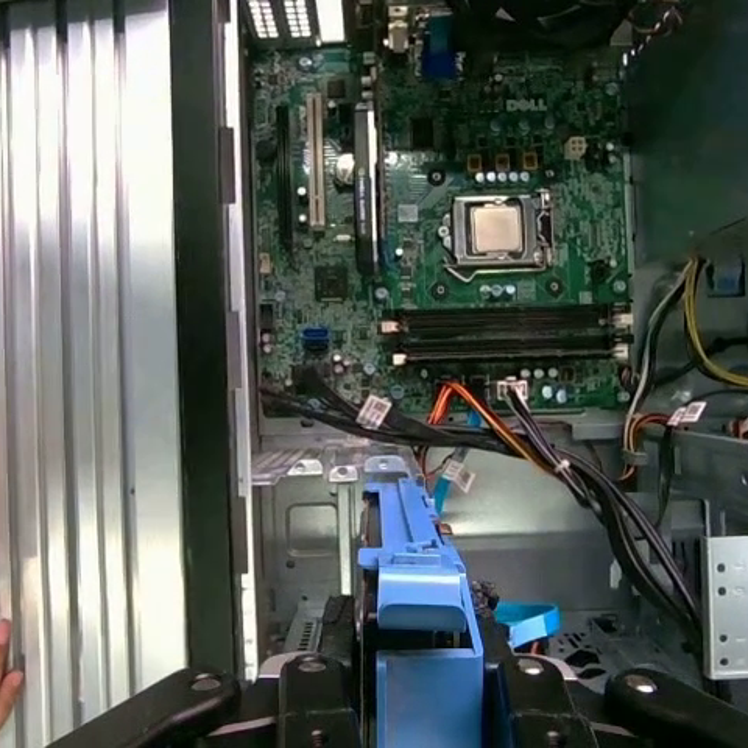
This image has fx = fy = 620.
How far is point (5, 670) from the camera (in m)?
0.42
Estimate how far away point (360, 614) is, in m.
0.13
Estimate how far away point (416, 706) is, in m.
0.11
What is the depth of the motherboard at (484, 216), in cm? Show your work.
Physical size: about 24.4 cm
Opposite edges: (256, 222), (626, 213)
Apparent size = sqrt((626 - 256)^2 + (222 - 213)^2) = 370 px
Distance from the camera = focal length * physical size / apparent size = 620 * 24.4 / 370 = 40.9 cm
